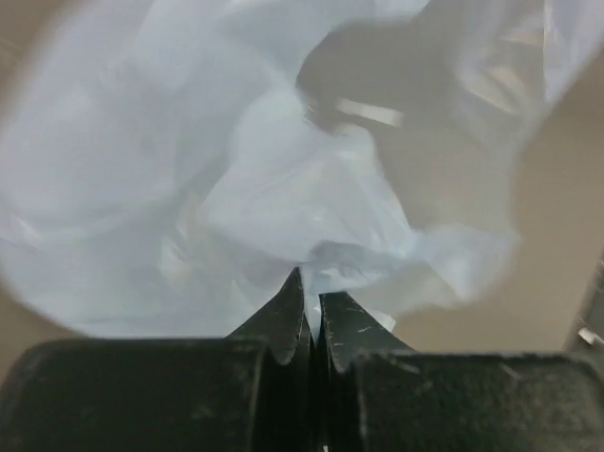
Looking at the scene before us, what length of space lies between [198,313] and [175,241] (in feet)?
0.217

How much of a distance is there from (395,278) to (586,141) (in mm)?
231

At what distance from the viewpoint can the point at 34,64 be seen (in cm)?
38.1

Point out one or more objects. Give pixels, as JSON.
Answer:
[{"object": "film", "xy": [286, 143]}]

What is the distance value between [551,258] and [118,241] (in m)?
0.387

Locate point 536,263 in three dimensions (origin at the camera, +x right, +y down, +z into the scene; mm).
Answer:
(213, 34, 367)

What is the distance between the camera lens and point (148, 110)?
1.204 feet

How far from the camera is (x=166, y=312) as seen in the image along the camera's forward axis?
34.9 cm

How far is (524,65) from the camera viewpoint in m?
0.402

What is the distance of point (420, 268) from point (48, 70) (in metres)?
0.387

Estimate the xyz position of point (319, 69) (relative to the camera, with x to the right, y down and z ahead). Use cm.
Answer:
(1.7, -15.3, 39.9)

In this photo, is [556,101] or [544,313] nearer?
[544,313]

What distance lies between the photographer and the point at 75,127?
1.200ft

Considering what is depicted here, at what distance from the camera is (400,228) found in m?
0.370

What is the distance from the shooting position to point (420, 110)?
1.291 ft

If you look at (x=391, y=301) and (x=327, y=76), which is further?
(x=327, y=76)

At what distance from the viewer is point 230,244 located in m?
0.361

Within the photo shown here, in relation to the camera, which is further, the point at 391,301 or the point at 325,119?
the point at 325,119
